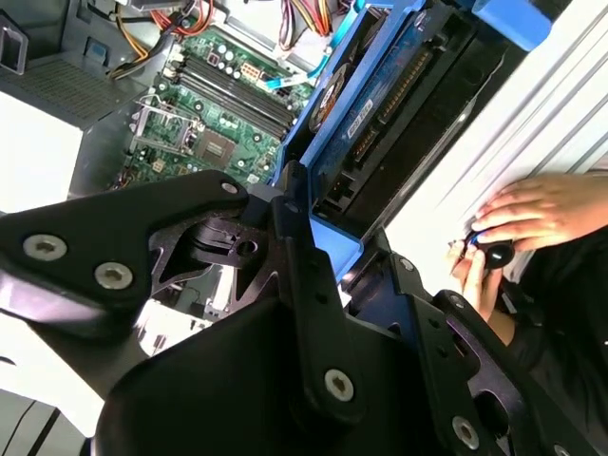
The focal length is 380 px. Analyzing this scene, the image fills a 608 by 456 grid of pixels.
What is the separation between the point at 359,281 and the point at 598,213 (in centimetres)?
48.0

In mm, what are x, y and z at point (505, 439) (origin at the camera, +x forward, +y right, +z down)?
(88, 48, 51)

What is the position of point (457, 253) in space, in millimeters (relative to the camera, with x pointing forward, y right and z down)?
(524, 216, 38)

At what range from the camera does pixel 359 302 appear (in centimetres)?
13.4

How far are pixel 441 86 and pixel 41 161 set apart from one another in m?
0.329

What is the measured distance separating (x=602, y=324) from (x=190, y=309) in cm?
66.0

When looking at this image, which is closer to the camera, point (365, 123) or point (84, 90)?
point (365, 123)

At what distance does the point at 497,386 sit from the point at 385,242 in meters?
0.060

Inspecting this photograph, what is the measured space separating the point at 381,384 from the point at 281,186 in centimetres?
8.6

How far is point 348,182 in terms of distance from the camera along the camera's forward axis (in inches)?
5.38

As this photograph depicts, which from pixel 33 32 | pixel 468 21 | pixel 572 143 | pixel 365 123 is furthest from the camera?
pixel 572 143

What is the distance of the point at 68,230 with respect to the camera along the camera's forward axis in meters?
0.070

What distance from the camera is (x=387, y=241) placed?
14.3cm

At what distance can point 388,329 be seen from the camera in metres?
0.106

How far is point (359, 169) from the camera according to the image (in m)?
0.134

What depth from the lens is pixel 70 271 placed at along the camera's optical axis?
0.208 ft

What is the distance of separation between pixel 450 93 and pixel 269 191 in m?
0.067

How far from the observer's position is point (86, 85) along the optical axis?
14.18 inches

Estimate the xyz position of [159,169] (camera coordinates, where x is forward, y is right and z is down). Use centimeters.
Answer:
(45.7, -17.5, -6.9)

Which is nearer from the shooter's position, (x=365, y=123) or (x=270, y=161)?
(x=365, y=123)

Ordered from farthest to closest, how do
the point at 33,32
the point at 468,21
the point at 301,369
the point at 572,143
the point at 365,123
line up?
1. the point at 572,143
2. the point at 33,32
3. the point at 365,123
4. the point at 468,21
5. the point at 301,369

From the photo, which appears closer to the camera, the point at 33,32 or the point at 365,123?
the point at 365,123

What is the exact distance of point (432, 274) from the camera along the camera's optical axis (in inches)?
22.68
